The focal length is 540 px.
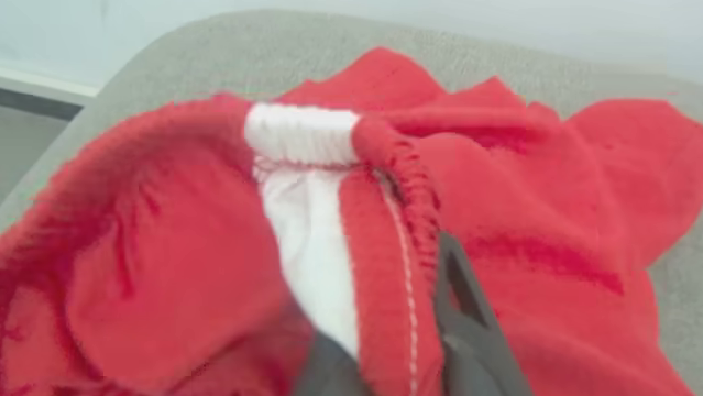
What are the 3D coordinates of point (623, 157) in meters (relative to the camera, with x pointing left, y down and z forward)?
(-0.098, -0.015, 0.185)

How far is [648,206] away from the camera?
175 mm

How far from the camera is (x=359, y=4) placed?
1.536 feet

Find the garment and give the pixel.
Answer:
[122,331]

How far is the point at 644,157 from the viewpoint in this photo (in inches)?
7.33

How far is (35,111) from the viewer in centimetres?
74.1

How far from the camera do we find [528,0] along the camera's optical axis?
41.9 centimetres

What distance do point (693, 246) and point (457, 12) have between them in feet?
1.04

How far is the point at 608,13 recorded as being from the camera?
40.7 cm

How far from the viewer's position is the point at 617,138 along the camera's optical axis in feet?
0.63

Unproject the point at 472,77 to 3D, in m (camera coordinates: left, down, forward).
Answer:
(-0.058, -0.058, 0.253)

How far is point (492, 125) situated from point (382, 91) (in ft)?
0.17

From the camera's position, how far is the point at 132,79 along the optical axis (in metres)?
0.27
